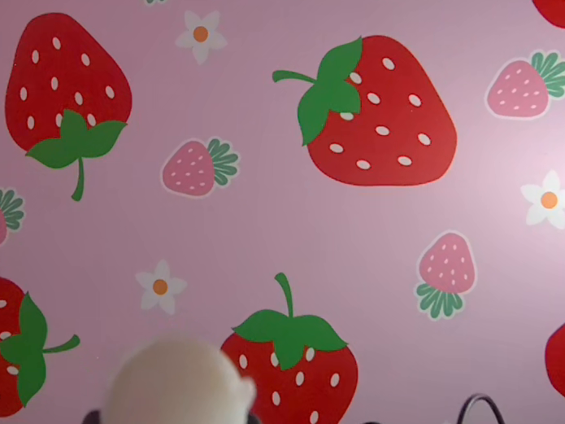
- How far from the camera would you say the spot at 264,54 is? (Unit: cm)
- 63.8 cm
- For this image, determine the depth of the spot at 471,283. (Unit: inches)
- 27.2 in
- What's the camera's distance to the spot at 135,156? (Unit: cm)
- 64.6 cm
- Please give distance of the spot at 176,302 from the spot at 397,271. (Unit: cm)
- 26.2 cm
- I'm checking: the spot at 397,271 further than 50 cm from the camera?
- yes
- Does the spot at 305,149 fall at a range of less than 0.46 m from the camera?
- no
